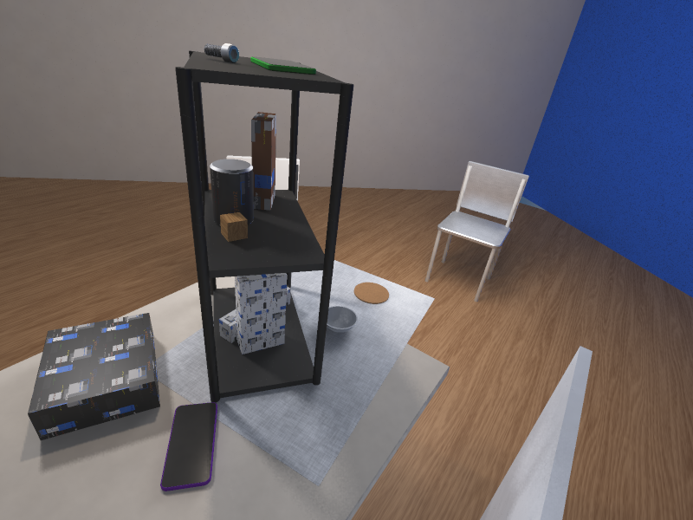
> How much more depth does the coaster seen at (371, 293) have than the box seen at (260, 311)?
~0.302 metres
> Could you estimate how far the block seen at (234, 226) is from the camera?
~0.634 metres
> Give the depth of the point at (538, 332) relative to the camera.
~2.424 metres
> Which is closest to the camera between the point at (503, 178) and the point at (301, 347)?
The point at (301, 347)
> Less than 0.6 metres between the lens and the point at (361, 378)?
Nope
